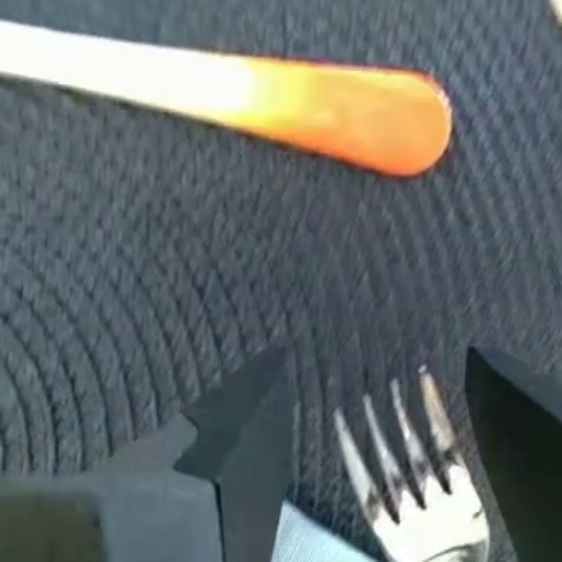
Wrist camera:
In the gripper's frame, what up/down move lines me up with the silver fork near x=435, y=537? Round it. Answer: down by 5 cm
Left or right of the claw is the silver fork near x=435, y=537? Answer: right
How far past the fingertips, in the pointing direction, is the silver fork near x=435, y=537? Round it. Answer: approx. 1 cm
